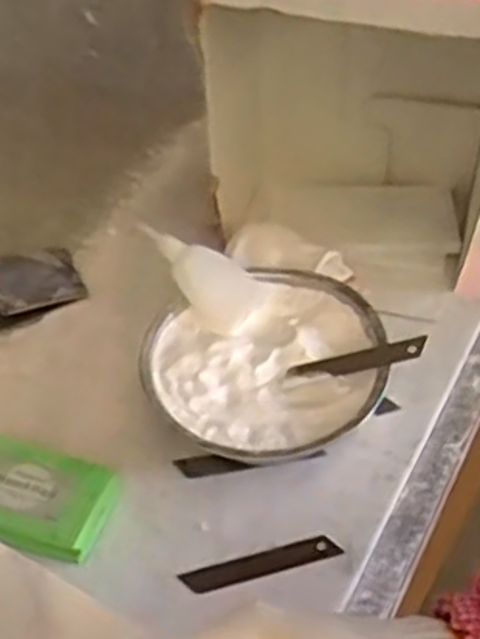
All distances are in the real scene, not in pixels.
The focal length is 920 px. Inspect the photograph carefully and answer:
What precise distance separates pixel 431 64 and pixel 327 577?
1.284 feet

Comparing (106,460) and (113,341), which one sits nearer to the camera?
(106,460)

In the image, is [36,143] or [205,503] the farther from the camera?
[36,143]

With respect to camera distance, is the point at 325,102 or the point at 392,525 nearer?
the point at 392,525

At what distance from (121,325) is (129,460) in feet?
0.425

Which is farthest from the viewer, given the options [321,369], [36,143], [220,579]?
[36,143]

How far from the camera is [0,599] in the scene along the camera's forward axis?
44.3cm

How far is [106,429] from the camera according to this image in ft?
2.143

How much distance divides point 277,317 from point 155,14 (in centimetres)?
52.2

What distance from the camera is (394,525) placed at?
23.45 inches

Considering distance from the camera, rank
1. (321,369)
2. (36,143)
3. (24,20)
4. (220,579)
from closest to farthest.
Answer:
(220,579) < (321,369) < (36,143) < (24,20)

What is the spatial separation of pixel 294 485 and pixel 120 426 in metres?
0.135

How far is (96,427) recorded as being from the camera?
654 mm

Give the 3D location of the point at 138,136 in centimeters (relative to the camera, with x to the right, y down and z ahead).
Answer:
(-9.4, -17.0, 89.6)

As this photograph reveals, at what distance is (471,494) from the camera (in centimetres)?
162.4

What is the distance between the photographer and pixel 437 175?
80.8cm

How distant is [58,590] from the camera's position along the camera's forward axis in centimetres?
44.8

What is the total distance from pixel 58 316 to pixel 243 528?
241mm

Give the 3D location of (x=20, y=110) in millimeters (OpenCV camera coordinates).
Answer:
(-213, -202, 944)

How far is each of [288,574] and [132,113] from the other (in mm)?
521

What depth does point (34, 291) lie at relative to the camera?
2.391 ft

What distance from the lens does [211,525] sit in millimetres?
592

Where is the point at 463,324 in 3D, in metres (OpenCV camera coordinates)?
(0.177, 0.004, 0.718)
